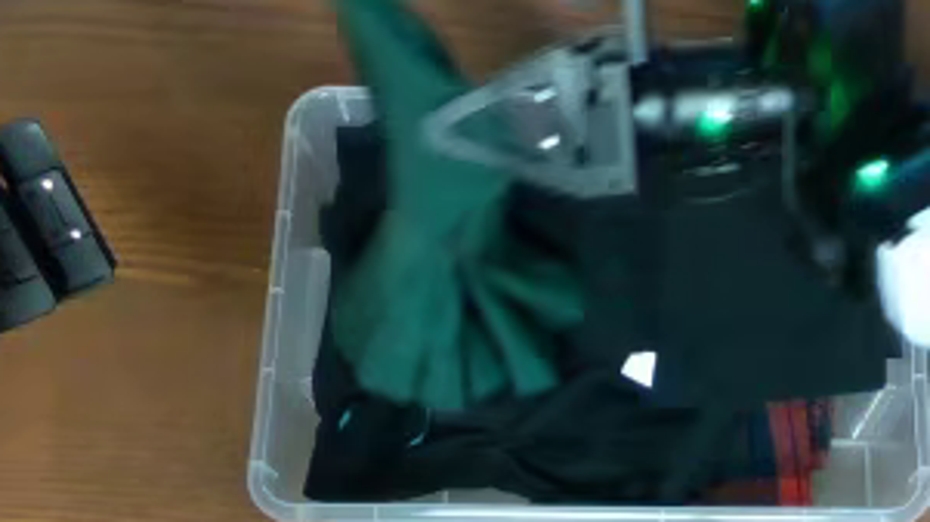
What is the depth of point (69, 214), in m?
0.530
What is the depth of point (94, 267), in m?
0.538
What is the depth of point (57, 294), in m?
0.521
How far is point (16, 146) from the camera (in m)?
0.525
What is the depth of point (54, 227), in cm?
53.0
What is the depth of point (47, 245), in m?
0.532
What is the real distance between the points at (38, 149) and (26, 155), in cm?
0.5
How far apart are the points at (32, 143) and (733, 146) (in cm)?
29.7
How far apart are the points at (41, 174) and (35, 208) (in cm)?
1.3
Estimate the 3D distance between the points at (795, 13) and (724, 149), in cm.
9.1
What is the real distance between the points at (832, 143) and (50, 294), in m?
0.326
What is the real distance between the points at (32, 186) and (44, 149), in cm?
1.5
